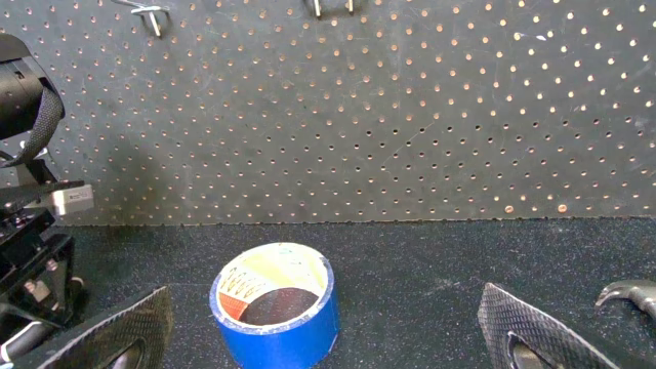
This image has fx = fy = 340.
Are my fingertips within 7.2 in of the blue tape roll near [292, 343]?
yep

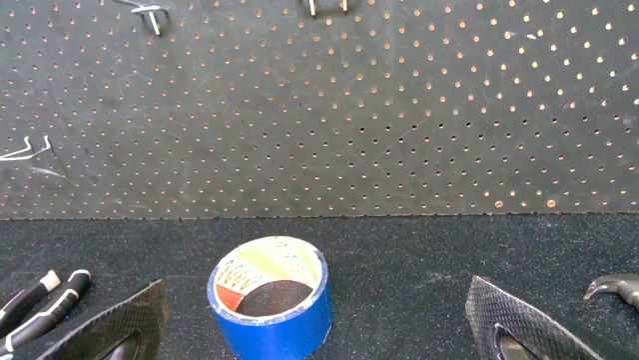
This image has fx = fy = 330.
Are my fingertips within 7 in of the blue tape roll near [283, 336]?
yep

